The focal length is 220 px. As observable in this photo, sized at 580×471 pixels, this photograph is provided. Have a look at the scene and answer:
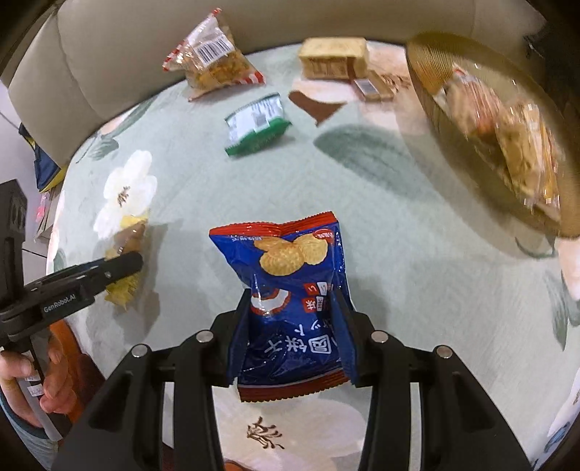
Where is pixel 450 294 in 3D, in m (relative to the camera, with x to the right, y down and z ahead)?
(0.124, 0.043, 0.138)

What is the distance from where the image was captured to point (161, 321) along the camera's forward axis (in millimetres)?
174

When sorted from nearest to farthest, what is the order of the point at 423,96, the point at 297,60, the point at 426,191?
the point at 423,96 < the point at 426,191 < the point at 297,60

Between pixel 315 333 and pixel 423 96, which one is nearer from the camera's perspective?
pixel 315 333

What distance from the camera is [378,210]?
0.546 feet

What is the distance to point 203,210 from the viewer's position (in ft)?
0.640

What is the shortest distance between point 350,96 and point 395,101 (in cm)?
5.2

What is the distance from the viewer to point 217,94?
23.8 cm

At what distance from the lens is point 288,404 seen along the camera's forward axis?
140mm

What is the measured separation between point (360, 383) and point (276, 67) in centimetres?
32.1

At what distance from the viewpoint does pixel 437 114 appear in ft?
0.395

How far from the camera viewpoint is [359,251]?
0.161 m

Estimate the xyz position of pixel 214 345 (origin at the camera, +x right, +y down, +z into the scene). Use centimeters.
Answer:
(-2.8, 3.9, 7.1)

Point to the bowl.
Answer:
[428,73]

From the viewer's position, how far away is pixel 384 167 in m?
0.176

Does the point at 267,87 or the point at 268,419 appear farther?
the point at 267,87

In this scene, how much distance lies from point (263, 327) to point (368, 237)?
104mm

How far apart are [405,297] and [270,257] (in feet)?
0.348
